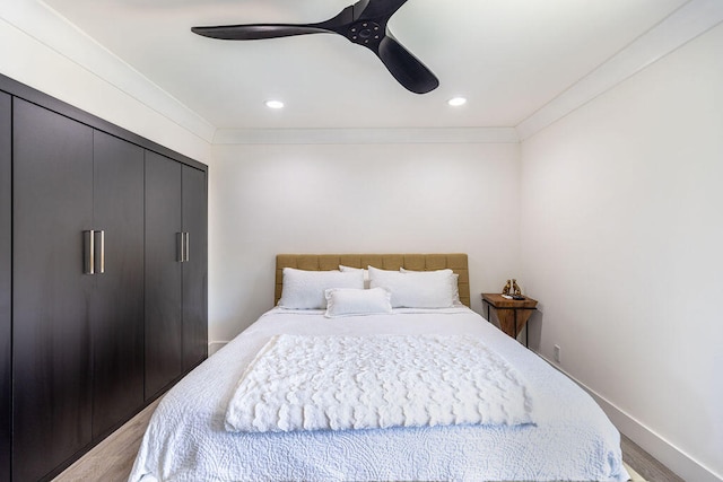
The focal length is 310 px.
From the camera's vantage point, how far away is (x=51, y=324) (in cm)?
166

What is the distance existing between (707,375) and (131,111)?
3820 millimetres

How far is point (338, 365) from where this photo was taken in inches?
61.8

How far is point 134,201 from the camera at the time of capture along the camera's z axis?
225 cm

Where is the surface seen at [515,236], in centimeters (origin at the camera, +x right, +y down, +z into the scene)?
(167, -5, 338)

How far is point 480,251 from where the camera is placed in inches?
133

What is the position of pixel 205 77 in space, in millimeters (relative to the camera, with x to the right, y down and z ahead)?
(-1128, -1181, 2240)

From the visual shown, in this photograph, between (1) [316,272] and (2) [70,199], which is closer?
(2) [70,199]

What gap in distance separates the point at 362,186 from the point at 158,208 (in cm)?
189

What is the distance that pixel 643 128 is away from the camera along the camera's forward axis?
1.88 metres

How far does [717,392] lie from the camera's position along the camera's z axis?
4.90 ft

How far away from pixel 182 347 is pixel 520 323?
314cm

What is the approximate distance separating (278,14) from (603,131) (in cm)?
225

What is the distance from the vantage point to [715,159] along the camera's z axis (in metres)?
1.50

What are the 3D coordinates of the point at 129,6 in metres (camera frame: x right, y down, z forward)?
(-1.17, -1.18, 1.56)

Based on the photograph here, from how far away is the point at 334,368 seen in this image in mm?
1527

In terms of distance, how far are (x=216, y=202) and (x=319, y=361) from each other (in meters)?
2.45

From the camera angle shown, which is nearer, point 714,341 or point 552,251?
point 714,341

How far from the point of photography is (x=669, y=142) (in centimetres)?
172

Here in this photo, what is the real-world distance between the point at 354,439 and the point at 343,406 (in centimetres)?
12

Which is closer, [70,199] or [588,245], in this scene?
[70,199]

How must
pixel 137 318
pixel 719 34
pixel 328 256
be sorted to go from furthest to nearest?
pixel 328 256 → pixel 137 318 → pixel 719 34

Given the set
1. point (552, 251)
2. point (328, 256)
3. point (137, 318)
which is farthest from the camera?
point (328, 256)
